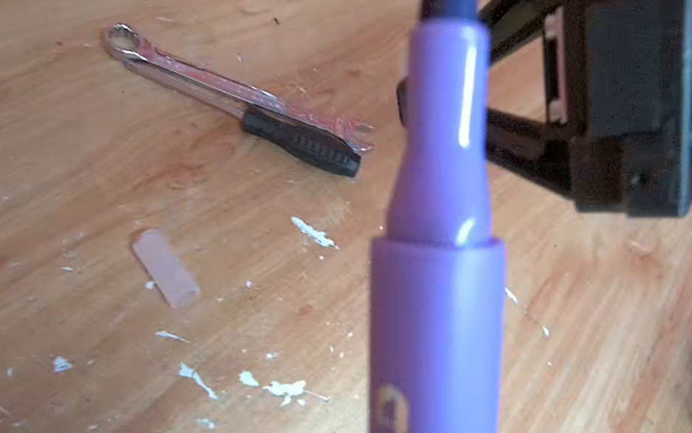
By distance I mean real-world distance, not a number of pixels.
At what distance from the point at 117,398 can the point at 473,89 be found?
0.234 meters

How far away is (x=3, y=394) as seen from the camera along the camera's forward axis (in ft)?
0.732

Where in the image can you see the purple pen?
(439, 319)

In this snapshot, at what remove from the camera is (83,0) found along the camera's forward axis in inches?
13.41

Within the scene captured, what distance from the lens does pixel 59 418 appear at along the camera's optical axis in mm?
223

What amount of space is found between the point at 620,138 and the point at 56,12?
1.082 ft

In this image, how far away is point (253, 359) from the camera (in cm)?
25.6

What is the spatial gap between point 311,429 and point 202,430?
0.170 ft

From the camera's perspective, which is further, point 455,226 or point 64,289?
point 64,289

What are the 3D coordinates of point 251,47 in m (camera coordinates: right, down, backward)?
(-0.060, -0.104, -0.364)

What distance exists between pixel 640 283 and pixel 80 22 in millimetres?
420

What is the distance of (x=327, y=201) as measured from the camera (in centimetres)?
31.9

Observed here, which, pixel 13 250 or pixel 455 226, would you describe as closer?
pixel 455 226

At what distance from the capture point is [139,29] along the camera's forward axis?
342mm

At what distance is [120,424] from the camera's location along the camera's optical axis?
0.227 m

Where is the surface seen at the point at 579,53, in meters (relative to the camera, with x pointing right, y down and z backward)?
(0.061, -0.039, -0.126)

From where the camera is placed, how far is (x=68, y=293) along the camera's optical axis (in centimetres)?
25.1
